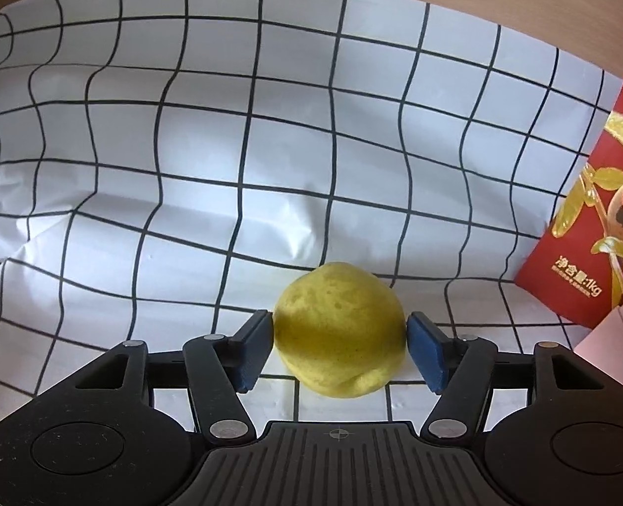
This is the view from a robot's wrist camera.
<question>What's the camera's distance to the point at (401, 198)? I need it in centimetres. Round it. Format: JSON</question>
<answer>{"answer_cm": 20}</answer>
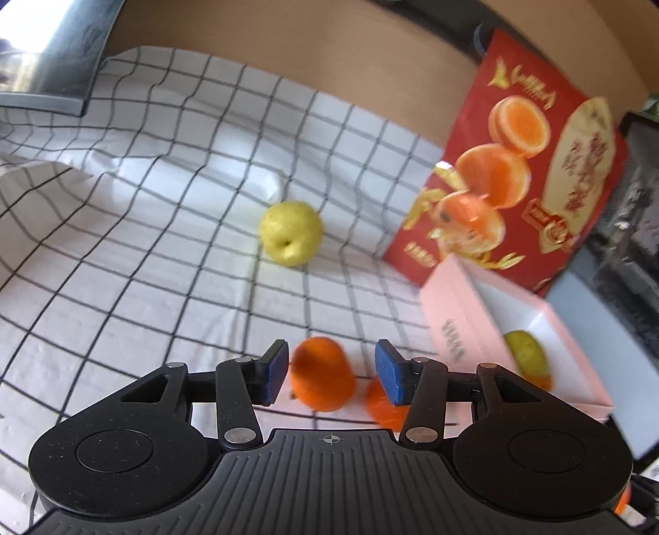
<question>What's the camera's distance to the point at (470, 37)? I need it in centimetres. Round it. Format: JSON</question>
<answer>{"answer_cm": 27}</answer>
